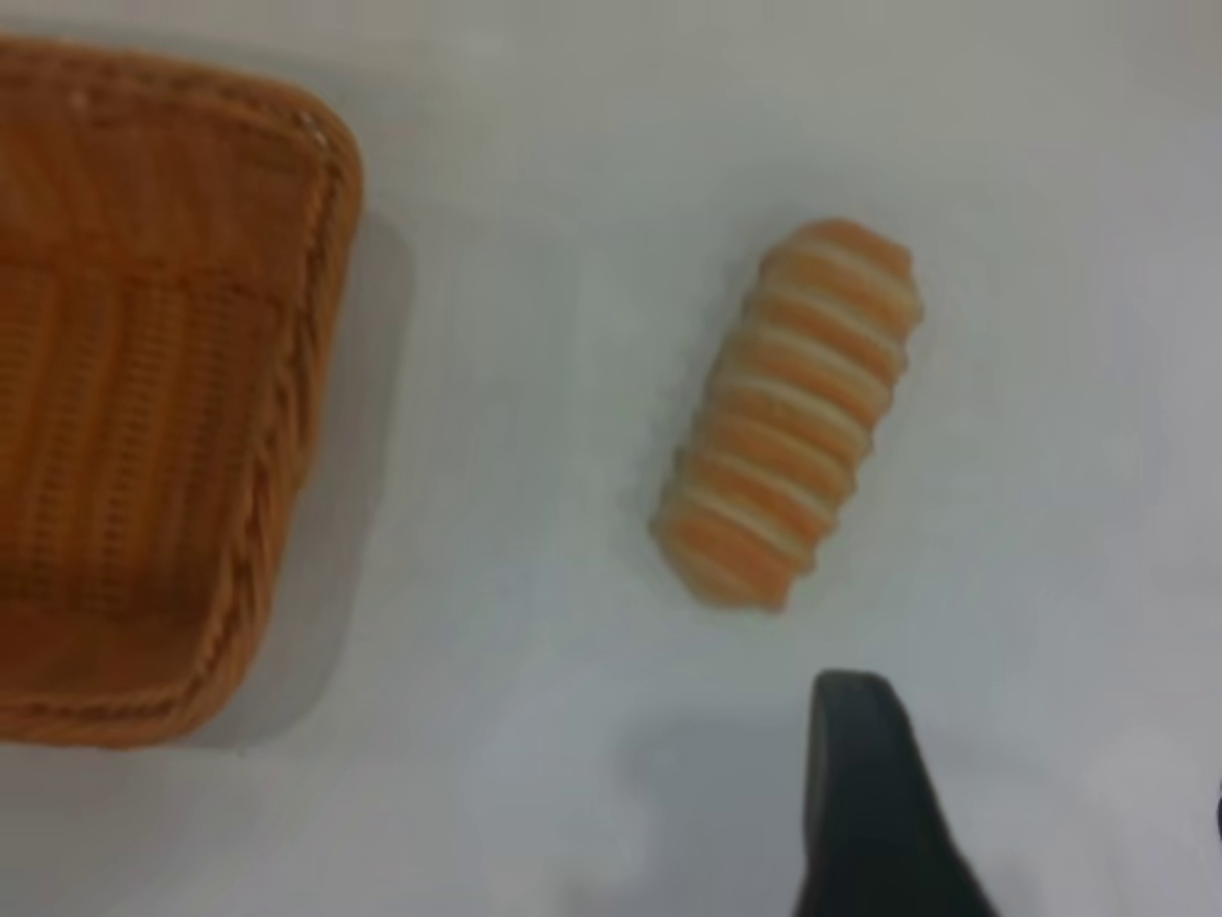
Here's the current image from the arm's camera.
Q: In the real world, how long is the bread?
A: 14.4 cm
Q: Is the breadth of the bread smaller than 10 cm? (Y/N)
A: Y
Q: Kindly provide the distance between the bread at (808, 371) and the basket at (180, 199).
A: 22.3 cm
Q: Tell me the distance from the camera to the basket.
A: 40.1 cm
